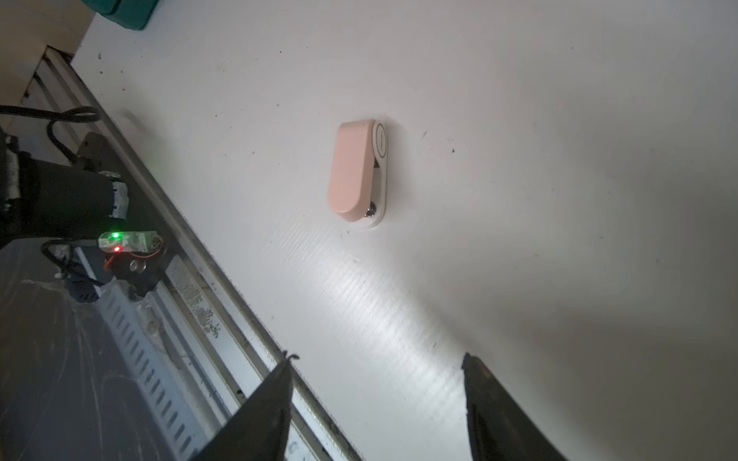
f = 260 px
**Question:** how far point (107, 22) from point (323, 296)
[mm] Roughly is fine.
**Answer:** 451 mm

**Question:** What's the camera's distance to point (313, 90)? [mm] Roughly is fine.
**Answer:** 215 mm

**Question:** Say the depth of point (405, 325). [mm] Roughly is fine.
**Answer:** 172 mm

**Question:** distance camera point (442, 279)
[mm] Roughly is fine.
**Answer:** 167 mm

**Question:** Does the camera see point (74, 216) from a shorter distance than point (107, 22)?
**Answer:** yes

